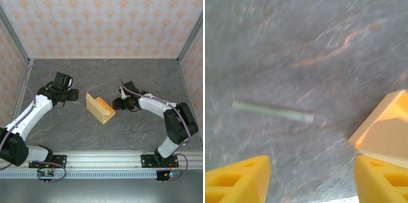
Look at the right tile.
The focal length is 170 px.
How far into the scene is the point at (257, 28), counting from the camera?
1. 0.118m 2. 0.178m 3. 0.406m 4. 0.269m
4.
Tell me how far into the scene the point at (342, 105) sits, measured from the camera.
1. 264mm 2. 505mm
1.
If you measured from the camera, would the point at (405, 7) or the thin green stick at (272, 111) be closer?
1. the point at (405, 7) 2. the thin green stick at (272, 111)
2.
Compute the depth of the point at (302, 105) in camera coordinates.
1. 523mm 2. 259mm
2.
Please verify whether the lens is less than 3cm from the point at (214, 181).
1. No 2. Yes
1.
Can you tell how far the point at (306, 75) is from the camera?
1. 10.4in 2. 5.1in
1.
